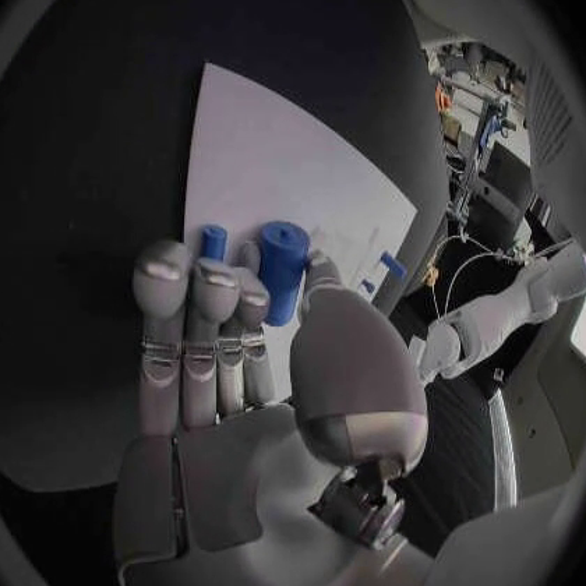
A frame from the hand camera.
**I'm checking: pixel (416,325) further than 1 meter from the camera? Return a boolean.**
True

